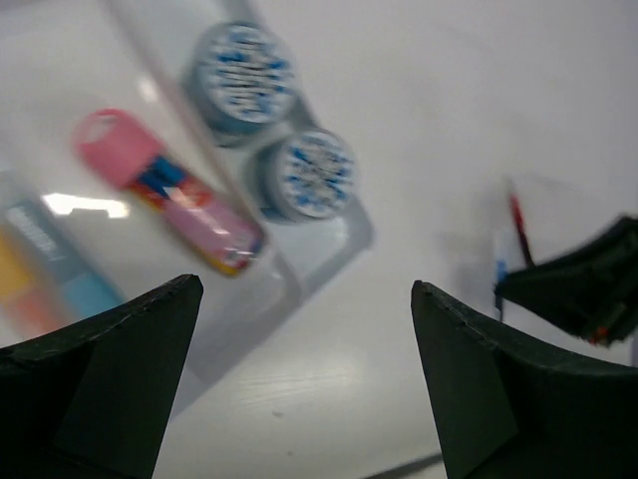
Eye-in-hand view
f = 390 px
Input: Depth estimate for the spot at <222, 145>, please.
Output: 11.3 inches
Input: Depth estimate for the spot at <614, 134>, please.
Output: 25.4 inches
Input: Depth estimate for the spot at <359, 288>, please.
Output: 14.9 inches
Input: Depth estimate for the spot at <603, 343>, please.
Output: 12.8 inches
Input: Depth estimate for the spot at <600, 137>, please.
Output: 24.4 inches
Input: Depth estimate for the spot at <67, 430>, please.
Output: 2.9 inches
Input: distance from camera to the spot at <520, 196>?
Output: 20.1 inches
